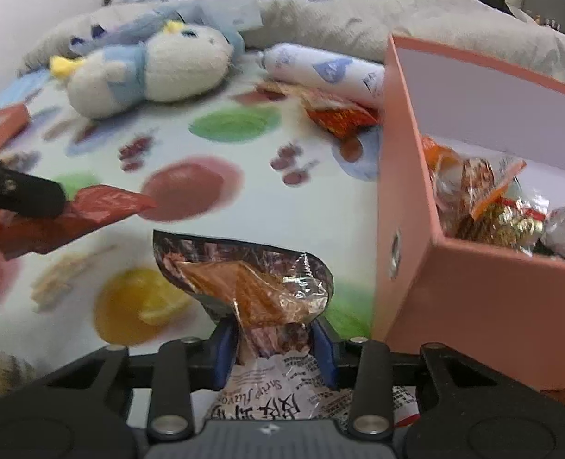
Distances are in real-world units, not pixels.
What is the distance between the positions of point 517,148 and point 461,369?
15.75 inches

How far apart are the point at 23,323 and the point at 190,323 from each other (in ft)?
0.464

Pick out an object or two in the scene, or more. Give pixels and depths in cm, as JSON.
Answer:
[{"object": "packet", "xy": [81, 221], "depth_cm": 18.0}, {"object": "open salmon-pink box", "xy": [419, 291], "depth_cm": 12.1}]

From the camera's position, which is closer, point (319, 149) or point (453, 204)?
point (453, 204)

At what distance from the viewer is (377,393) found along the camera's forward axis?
0.067 metres

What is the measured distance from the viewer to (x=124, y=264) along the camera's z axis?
24.7 centimetres

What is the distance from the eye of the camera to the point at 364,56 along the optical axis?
0.525 m

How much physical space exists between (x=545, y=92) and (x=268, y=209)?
35.5cm

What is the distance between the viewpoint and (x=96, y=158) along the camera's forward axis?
1.175ft

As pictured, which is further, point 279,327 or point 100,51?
point 100,51

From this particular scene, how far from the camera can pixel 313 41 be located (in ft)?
1.743

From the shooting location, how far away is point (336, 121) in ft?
1.188

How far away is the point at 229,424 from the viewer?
55mm

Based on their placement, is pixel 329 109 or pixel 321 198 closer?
pixel 321 198

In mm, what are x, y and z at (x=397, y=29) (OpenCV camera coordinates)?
(207, -361, 518)

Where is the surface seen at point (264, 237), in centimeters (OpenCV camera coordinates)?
(-1.4, 0.6, 27.0)

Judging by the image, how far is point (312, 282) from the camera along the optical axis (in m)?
0.151

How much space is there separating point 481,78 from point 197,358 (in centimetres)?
39.1
